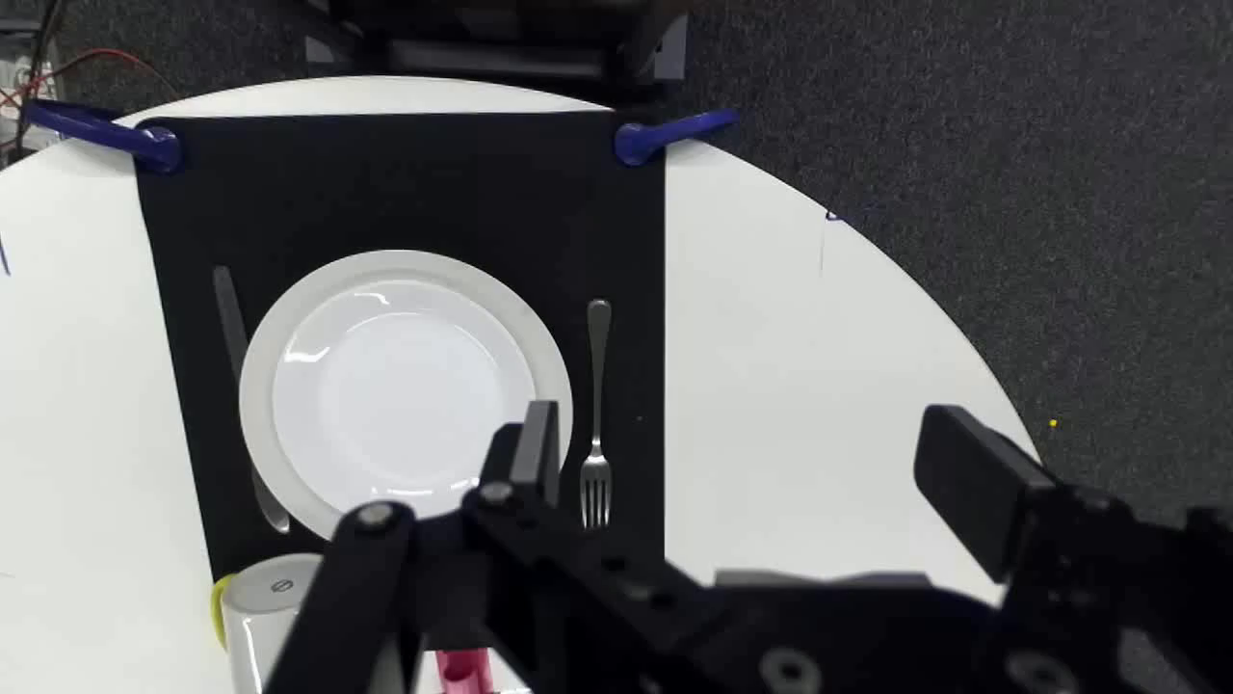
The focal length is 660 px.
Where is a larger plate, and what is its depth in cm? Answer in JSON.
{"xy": [258, 406], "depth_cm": 48.5}
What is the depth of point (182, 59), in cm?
117.4
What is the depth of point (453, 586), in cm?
11.0
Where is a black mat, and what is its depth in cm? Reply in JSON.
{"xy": [405, 184], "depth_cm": 47.8}
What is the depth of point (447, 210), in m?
0.484
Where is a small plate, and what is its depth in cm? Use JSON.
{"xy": [405, 386], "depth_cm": 50.1}
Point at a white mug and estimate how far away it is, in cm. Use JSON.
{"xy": [261, 601], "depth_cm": 47.5}
